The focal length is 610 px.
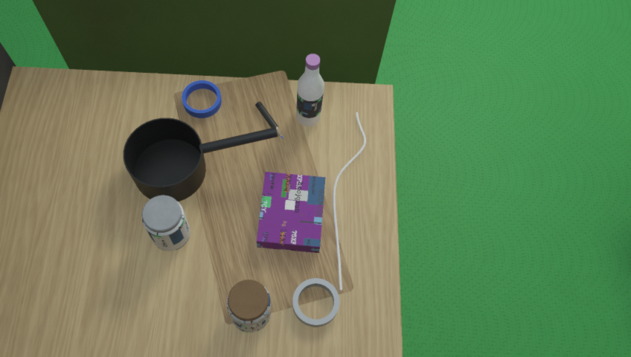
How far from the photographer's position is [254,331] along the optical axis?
49.51 inches

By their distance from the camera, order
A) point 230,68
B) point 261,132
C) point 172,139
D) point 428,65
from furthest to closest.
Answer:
point 428,65, point 230,68, point 172,139, point 261,132

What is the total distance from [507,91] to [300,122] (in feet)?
3.662

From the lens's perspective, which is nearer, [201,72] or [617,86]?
[201,72]

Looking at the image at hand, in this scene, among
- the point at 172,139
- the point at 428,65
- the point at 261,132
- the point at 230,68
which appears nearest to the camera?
the point at 261,132

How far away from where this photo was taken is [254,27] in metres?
1.733

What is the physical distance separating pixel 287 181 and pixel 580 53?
5.133ft

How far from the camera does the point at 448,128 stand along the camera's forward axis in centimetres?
220.0

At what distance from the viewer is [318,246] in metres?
1.311

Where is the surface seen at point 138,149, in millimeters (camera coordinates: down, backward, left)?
(-67, -1400, 405)

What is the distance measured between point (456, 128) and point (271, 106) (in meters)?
0.933

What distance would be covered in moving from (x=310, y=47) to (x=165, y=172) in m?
0.642

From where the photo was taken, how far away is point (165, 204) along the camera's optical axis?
1.244m

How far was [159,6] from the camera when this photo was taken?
65.34 inches

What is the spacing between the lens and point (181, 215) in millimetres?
1253

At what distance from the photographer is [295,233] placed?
1320mm

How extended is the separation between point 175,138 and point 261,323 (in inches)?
19.46

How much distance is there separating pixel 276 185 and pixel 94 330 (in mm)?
484

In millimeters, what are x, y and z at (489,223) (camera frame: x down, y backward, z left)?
(151, -2052, -586)

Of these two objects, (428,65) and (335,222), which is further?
(428,65)

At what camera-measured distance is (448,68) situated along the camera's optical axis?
230.9 centimetres

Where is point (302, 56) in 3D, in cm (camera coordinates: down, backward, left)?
(-36.9, -185.2, 3.9)
